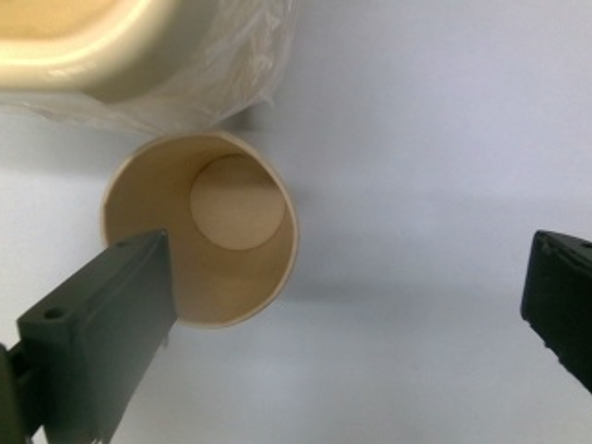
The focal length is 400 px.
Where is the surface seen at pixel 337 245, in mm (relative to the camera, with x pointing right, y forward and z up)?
(24, 226, -13)

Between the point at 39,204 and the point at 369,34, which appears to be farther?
the point at 39,204

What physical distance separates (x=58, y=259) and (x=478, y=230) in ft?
0.786

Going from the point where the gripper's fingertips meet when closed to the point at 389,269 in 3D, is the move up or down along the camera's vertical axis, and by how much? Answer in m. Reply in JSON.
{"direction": "down", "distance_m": 0.020}

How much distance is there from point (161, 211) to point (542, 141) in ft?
0.661

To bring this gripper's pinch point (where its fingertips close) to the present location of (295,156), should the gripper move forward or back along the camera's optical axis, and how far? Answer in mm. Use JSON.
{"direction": "forward", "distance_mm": 107}

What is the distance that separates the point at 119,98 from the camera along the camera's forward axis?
0.084 meters

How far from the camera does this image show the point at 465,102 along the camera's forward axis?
0.687 ft

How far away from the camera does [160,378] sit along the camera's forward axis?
246 mm

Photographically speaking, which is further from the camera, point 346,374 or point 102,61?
point 346,374

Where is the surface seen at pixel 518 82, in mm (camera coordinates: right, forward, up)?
(117, 206, 74)

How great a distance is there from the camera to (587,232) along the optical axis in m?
0.218

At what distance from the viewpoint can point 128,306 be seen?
0.245 feet

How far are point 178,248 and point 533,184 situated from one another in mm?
192

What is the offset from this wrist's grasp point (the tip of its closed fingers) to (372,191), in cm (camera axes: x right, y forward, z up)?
(2.9, 10.8, 2.3)

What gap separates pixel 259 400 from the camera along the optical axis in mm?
246

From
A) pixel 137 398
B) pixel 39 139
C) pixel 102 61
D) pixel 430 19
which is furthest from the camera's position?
pixel 137 398

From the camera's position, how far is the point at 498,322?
23.0 cm

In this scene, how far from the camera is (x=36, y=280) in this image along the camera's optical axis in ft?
0.781

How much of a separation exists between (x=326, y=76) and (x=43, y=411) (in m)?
0.190

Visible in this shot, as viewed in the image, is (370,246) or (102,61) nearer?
(102,61)

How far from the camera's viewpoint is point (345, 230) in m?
0.225

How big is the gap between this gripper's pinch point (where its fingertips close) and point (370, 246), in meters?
0.118

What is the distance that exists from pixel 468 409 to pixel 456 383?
20mm

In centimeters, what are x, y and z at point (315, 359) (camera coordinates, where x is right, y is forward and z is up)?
(1.2, 23.9, -8.2)

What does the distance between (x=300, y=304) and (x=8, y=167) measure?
0.180 meters

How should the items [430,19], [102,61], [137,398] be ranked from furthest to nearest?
[137,398] > [430,19] > [102,61]
